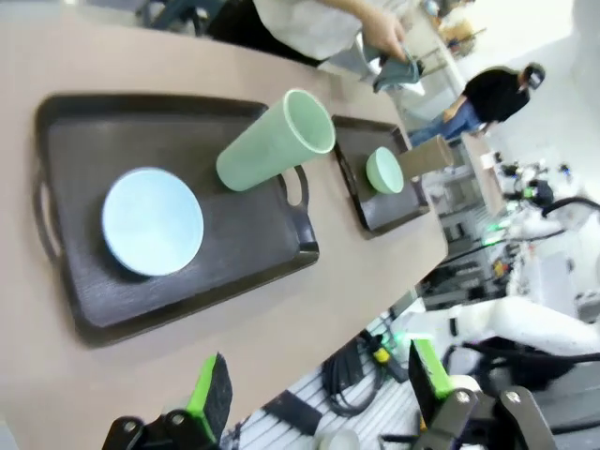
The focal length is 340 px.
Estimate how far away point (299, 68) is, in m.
0.824
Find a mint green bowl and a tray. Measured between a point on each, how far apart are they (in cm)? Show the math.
Mint green bowl: pixel (384, 172), depth ≈ 78.7 cm
Tray: pixel (95, 138), depth ≈ 36.8 cm
Gap in the image plane ≈ 46.9 cm
Depth gap = 78.7 - 36.8 = 41.9 cm
Straight-line distance = √(gap in the image plane² + depth gap²) = √(46.9² + 41.9²) = 62.9 cm
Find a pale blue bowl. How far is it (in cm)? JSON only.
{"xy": [153, 222], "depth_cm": 35.9}
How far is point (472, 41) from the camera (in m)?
3.105
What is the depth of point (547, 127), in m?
3.023
